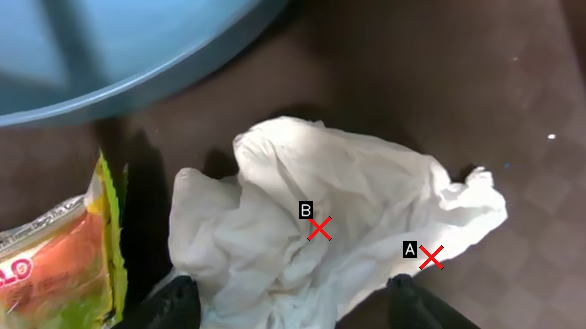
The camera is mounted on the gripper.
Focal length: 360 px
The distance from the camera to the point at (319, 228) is 4.0 inches.
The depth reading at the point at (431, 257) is 4.1 inches.
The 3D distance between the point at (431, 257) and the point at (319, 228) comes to 1.3 inches.
